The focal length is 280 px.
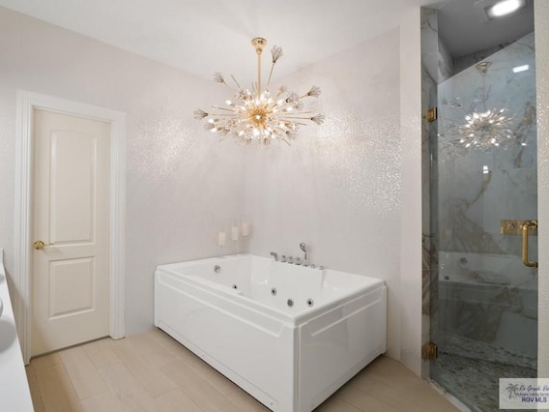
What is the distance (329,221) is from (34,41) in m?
2.92

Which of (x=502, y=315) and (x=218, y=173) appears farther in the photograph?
(x=218, y=173)

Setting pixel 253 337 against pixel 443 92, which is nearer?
pixel 253 337

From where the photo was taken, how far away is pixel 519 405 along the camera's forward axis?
182 centimetres

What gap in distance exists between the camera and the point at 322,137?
9.44 ft

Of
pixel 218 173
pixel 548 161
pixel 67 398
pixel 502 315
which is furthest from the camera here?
pixel 218 173

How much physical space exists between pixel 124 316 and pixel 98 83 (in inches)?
85.3

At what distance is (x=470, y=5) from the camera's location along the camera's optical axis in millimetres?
2200

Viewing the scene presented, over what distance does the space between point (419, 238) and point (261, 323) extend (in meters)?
1.37

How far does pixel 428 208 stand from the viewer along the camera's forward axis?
2.27 metres

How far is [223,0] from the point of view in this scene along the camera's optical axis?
80.8 inches

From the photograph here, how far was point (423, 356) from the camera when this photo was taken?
221 cm

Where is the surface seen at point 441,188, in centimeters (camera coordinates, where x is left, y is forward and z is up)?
(-129, 227, 14)

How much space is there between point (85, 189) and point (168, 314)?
138 cm

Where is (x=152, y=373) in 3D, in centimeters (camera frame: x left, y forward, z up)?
(93, 210, -126)

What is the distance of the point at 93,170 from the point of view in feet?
8.25

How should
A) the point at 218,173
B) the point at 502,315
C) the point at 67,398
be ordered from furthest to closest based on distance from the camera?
the point at 218,173 → the point at 502,315 → the point at 67,398

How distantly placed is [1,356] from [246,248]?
9.48 ft

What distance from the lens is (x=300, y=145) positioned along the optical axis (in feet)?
10.1

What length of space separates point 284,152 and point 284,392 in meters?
2.33

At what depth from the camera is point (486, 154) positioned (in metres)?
2.12

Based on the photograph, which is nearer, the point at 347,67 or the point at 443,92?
the point at 443,92

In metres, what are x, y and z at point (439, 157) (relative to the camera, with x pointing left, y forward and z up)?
(-1.27, 2.26, 0.38)
